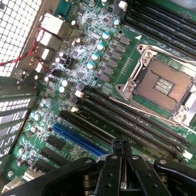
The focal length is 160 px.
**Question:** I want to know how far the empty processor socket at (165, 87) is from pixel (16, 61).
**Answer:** About 17.8 centimetres apart.

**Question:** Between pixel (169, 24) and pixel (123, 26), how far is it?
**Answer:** Just about 5.5 centimetres.

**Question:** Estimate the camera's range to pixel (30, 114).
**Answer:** Its depth is about 23.8 centimetres.

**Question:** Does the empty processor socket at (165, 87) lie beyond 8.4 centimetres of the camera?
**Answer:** yep

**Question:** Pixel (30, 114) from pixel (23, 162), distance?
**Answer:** It comes to 7.2 centimetres.

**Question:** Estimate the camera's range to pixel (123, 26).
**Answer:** About 19.9 centimetres.

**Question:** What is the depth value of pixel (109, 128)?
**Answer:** Roughly 20.2 centimetres from the viewpoint.

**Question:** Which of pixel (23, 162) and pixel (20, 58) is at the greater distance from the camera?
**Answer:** Pixel (23, 162), it's more distant.

